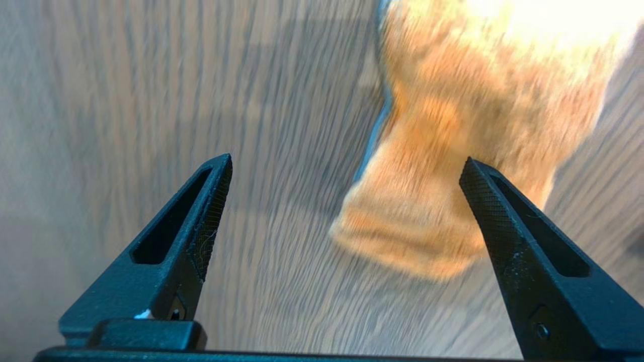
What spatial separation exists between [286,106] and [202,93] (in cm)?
4.5

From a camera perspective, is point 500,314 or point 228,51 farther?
point 500,314

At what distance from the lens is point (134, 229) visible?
0.740 ft

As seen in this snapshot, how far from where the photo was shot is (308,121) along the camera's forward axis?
0.173 m

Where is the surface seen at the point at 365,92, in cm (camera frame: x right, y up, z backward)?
(2.1, 4.4, -16.2)

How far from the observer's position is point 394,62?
147 mm

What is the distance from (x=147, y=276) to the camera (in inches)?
2.76

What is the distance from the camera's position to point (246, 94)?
169 mm

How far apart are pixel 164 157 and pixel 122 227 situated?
7.4 centimetres

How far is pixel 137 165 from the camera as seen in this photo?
0.654 ft

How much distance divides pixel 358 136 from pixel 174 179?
4.58 inches

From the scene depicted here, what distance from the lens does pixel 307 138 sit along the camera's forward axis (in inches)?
6.99

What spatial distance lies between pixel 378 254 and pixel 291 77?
119 millimetres

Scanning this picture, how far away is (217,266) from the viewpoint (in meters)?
0.232

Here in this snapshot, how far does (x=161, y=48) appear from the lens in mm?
162

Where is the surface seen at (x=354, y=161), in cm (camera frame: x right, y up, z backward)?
(1.7, 1.1, -18.1)

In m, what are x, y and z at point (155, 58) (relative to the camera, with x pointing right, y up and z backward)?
(-0.086, 0.063, -0.165)

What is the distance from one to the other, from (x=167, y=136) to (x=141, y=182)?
0.139 ft

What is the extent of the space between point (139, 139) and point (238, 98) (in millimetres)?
69

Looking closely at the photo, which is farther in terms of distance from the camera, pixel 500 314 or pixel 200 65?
pixel 500 314
